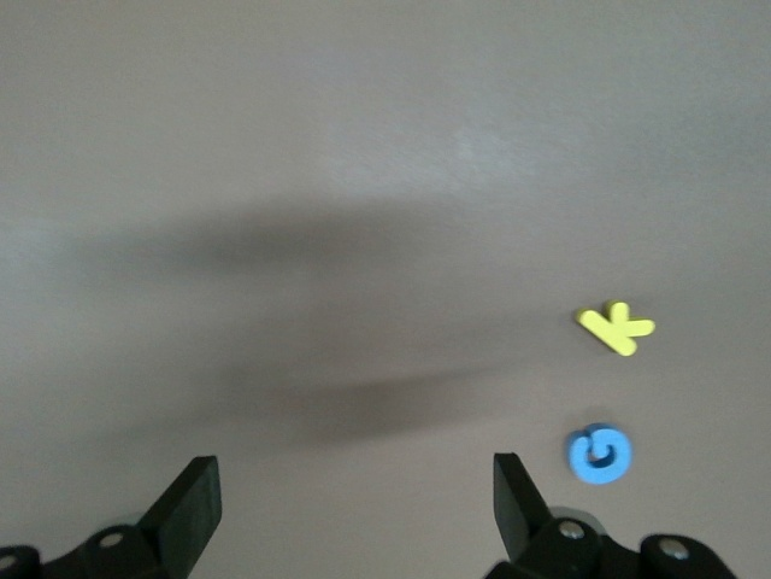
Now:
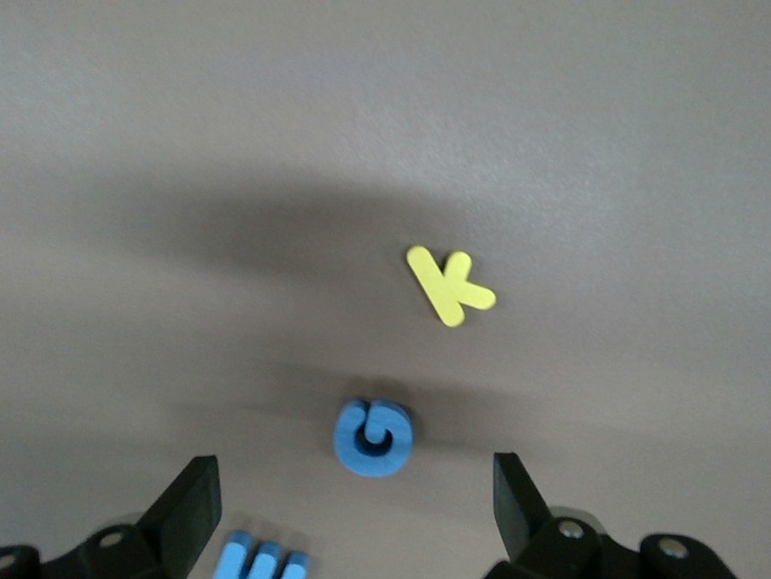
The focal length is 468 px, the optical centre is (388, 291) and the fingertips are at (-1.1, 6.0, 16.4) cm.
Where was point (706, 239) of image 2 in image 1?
out of view
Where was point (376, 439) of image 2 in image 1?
[602, 454]
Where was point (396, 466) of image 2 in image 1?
[624, 468]
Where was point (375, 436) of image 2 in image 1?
[601, 452]
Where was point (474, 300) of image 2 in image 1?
[638, 331]
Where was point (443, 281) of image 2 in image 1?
[612, 327]
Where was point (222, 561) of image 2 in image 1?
out of view
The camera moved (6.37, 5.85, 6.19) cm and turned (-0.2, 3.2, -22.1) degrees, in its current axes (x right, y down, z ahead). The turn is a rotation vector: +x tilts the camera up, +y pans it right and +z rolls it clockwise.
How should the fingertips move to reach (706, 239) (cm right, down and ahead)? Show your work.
Same point in image 1: out of view, so can't triangulate
Depth by eye ≈ 17.5 cm
Right of the camera ≈ 12.1 cm
Down from the camera ≈ -2.0 cm
Offset = (right, down, depth) − fingertips = (12.1, -2.0, 17.5) − (-1.1, 6.0, 16.4) = (13.2, -8.0, 1.1) cm
If I closed now, would that point be between the fingertips? no
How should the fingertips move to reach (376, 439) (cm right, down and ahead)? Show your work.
Same point in image 1: (602, 454)
Lens distortion: small
Without the rotation = (602, 454) rotated by (0.2, -3.2, 22.1) degrees = (497, 511)
Parallax in x = 497 − 376 = 121 px
Pixels from centre = 497 − 388 = 109 px
Depth = (focal length × move right − pixels from centre × move ahead) ÷ parallax = (468 × 6.37 − 109 × 6.19) ÷ 121 = (2981.16 − 674.71) ÷ 121 = 2306.45 ÷ 121 = 19.1 cm
Right of the camera = (x − centre x) × depth ÷ focal length = (376 − 388) × 19.1 ÷ 468 = -0.5 cm
Down from the camera = (y − centre y) × depth ÷ focal length = (439 − 291) × 19.1 ÷ 468 = 6.0 cm
Offset = (right, down, depth) − fingertips = (-0.5, 6.0, 19.1) − (-1.1, 6.0, 16.4) = (0.6, 0.0, 2.7) cm
If I closed now, would that point be between the fingertips? no
